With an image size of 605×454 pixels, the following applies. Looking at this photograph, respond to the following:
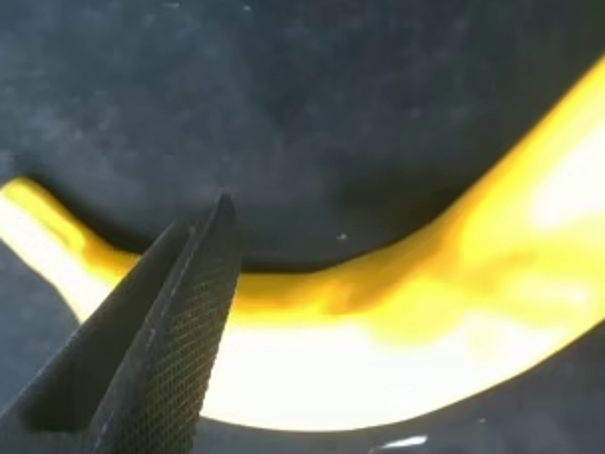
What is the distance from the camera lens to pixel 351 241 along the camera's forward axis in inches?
5.99

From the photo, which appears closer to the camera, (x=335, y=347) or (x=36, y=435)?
(x=36, y=435)

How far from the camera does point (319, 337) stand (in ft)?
0.47

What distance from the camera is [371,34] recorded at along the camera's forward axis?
0.12 metres

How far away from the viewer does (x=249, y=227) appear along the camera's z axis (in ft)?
0.52

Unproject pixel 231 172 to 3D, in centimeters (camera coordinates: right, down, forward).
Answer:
(-1.5, -1.2, 15.0)

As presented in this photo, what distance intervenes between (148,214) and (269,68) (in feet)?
0.18

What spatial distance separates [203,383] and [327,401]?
0.147 feet

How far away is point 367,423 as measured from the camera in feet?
0.50

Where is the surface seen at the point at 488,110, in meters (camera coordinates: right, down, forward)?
(0.035, -0.022, 0.121)

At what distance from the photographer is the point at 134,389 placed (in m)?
0.09

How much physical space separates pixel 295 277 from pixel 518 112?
0.07 metres

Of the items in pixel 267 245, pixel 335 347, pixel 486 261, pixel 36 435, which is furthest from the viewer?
pixel 267 245

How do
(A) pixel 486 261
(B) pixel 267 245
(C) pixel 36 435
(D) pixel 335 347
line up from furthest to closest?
(B) pixel 267 245
(D) pixel 335 347
(A) pixel 486 261
(C) pixel 36 435

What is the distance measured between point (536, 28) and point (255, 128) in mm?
60

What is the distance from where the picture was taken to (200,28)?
0.13 meters

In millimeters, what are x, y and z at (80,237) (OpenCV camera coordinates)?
(-52, 3, 167)

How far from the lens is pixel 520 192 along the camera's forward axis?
0.11 m

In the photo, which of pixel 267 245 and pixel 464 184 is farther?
pixel 267 245

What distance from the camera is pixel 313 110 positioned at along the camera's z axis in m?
0.13

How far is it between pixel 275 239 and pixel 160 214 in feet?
0.09

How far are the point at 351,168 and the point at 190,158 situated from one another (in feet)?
0.12

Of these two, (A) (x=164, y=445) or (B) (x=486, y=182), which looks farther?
(B) (x=486, y=182)
